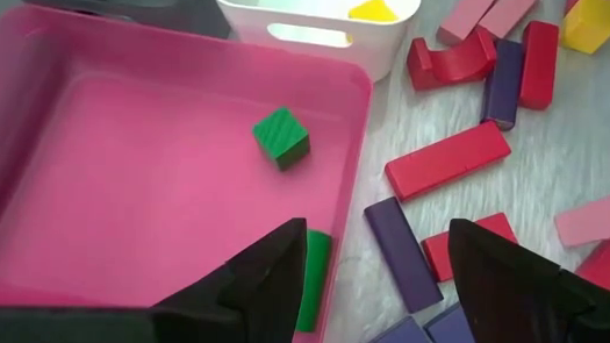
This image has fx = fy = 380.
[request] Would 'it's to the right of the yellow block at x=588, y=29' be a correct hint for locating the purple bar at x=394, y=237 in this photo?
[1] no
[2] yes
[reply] 1
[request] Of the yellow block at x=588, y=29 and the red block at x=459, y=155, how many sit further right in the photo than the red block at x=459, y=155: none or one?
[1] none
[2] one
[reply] 2
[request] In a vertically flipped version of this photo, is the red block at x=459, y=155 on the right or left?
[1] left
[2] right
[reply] 2
